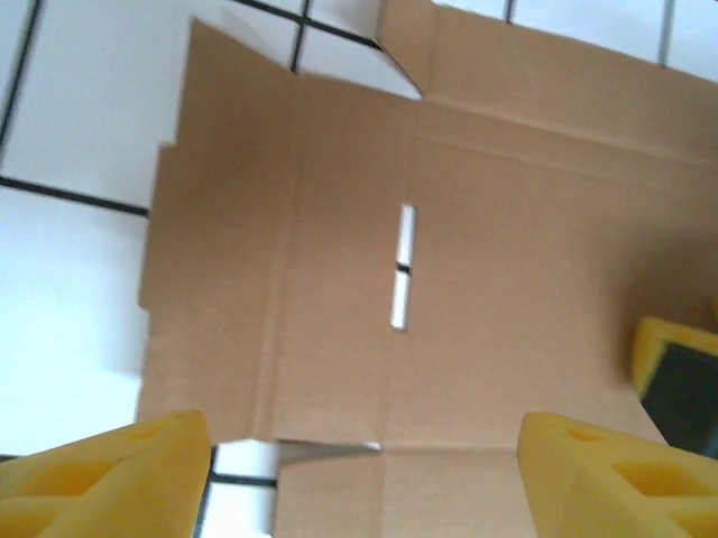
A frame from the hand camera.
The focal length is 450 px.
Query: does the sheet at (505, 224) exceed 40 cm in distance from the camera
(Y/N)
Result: N
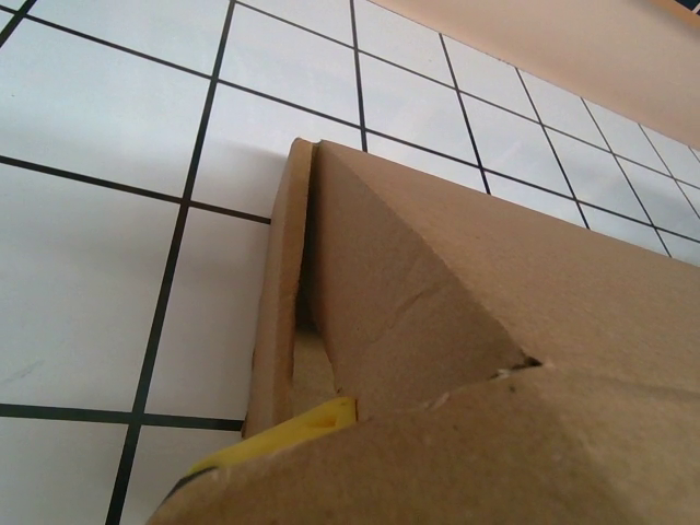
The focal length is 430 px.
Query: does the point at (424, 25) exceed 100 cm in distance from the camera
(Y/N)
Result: N
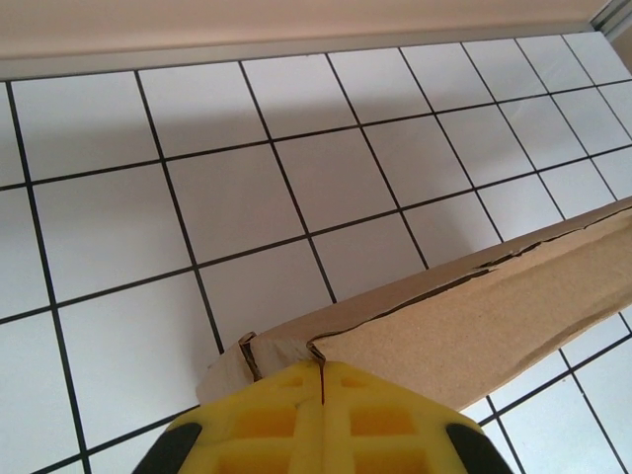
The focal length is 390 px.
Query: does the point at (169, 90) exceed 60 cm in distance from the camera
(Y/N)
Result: N
